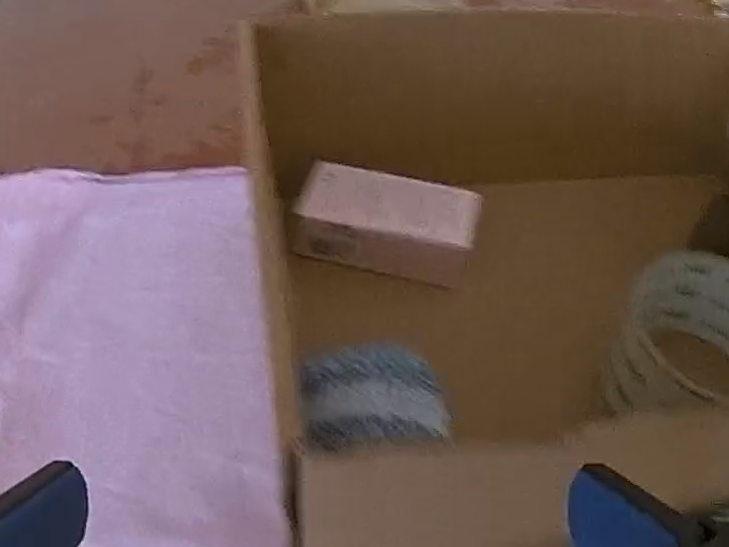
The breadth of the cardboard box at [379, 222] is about 0.05 meters.
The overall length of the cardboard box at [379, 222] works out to 0.08 meters.
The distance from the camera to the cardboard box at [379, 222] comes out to 0.33 meters.
